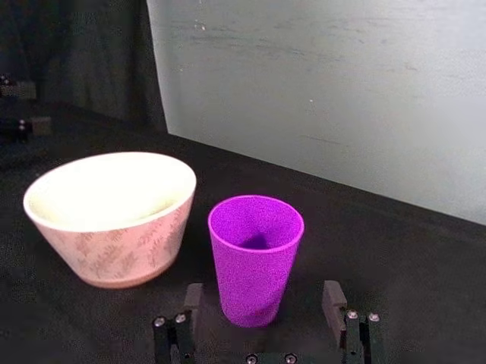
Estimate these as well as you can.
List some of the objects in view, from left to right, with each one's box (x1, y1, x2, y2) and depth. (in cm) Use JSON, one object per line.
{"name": "pink white bowl", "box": [24, 152, 197, 288], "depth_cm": 31.0}
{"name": "purple cup", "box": [208, 195, 305, 328], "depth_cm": 23.9}

